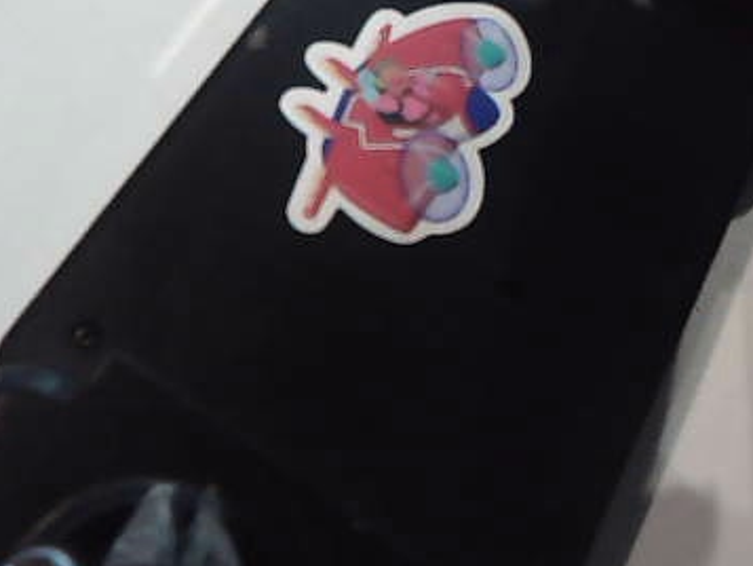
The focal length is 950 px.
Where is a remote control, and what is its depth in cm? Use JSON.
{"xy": [363, 330], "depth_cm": 13.2}
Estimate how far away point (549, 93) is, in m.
0.15
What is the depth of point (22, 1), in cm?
16.8
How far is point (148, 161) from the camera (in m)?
0.14
